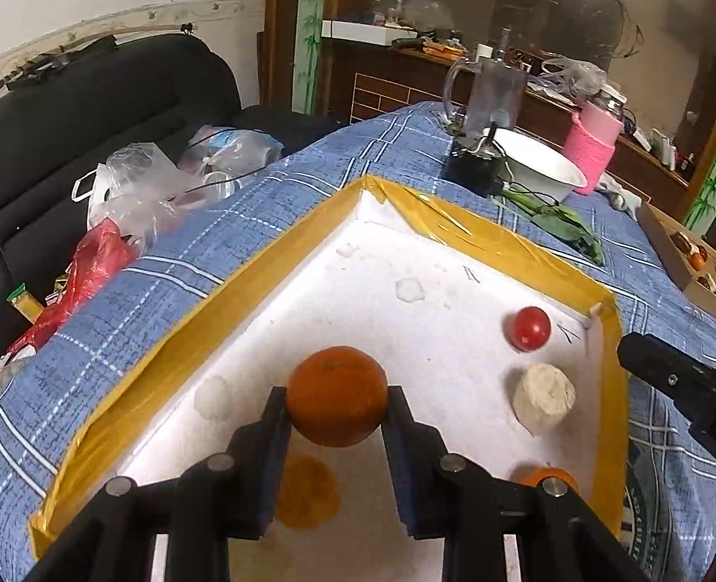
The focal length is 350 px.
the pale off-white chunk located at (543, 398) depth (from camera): 6.4 in
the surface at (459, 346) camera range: 8.3 in
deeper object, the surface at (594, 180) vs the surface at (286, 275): The surface at (594, 180)
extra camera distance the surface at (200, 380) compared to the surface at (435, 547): 1.5 in
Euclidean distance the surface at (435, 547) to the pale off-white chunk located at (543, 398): 3.7 in
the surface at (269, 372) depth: 7.0 in
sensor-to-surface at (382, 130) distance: 17.1 in
